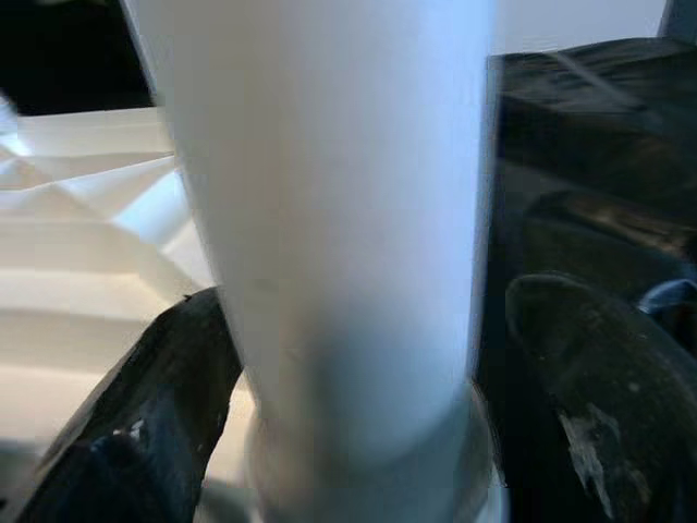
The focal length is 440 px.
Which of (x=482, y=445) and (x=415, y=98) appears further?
(x=482, y=445)

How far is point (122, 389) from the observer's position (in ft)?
0.208

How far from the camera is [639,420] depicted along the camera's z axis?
0.062 meters

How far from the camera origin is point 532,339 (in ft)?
0.278

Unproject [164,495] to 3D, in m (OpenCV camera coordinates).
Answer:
(-0.026, 0.035, 0.063)

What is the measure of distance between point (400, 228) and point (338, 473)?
44 millimetres

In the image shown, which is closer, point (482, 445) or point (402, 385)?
point (402, 385)

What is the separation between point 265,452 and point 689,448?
68 millimetres

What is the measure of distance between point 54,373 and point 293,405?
0.122 metres

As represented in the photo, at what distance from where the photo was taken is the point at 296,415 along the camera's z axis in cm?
6.9

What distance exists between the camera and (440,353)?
6.6 centimetres

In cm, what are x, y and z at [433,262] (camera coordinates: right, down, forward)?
(1.1, 0.1, 5.8)

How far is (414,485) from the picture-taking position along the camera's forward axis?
0.074m

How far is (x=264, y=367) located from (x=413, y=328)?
0.95 inches

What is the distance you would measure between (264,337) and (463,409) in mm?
39

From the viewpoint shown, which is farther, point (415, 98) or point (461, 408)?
point (461, 408)

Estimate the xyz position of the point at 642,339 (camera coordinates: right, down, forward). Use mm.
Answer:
(45, 13, 66)

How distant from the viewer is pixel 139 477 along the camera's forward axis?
0.060m

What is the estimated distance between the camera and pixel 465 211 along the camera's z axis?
59 millimetres

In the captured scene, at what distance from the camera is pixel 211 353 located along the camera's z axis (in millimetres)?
74
